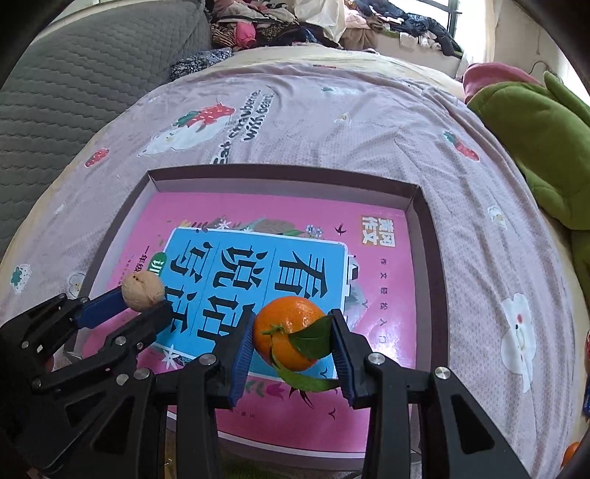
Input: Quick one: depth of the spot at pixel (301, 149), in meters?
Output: 0.259 meters.
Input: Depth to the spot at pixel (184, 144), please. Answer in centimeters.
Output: 28.1 centimeters.
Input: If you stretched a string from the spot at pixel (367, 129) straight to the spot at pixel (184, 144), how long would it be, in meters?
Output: 0.271 meters.
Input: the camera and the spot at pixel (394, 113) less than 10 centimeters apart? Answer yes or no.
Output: No.
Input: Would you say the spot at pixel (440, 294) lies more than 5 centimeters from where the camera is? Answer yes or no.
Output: Yes.
